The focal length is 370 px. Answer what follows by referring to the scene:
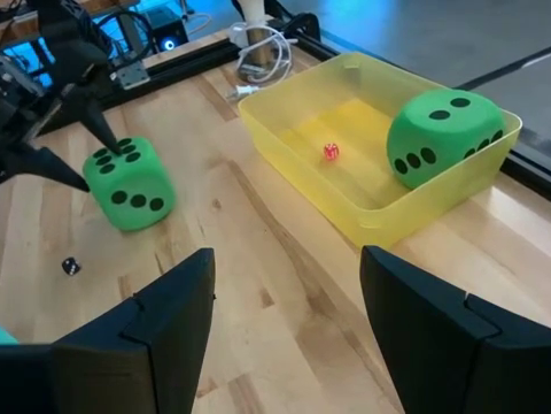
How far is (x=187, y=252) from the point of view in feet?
1.287

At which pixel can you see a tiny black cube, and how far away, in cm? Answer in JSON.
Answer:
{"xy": [69, 267], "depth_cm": 39.3}

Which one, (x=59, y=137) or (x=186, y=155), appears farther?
(x=59, y=137)

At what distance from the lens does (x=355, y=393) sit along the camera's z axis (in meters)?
0.268

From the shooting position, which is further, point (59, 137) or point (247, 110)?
point (59, 137)

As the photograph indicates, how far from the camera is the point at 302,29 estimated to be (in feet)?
2.368

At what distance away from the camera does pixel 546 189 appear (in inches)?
13.97

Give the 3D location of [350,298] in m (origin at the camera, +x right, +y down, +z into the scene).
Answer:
(0.064, 0.078, 0.322)

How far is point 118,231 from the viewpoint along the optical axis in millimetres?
433

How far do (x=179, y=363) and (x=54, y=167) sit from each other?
0.389 m

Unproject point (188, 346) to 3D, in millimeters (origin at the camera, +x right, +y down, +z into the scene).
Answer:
(-18, 29, 78)

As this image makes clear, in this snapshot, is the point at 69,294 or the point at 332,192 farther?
the point at 69,294

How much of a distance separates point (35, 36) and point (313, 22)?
123.0cm

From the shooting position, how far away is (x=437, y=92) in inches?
14.70

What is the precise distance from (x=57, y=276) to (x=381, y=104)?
45.0cm

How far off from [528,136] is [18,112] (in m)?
1.948

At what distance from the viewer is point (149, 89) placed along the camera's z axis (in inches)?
27.10

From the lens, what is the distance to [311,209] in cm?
40.4
